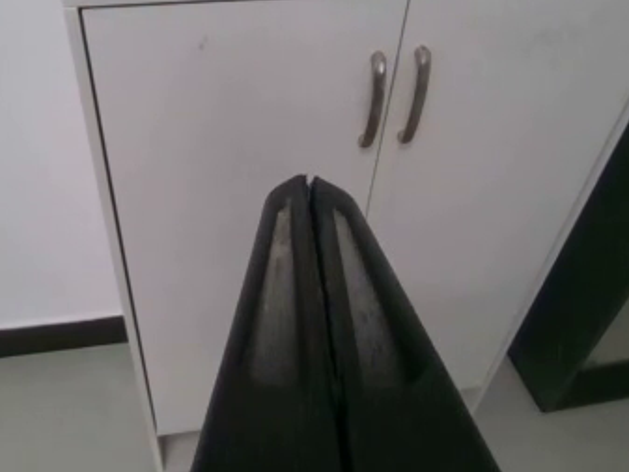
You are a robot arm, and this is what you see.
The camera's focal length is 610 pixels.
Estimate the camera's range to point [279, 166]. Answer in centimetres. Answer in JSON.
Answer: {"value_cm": 57.0}
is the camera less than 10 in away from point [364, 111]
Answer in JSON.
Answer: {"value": false}
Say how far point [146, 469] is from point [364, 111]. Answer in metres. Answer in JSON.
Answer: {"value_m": 0.754}
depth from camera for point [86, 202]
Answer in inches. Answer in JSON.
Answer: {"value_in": 36.2}
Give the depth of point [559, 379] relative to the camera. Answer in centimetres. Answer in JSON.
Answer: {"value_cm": 108.4}
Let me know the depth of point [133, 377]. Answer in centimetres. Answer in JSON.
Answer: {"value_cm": 111.4}
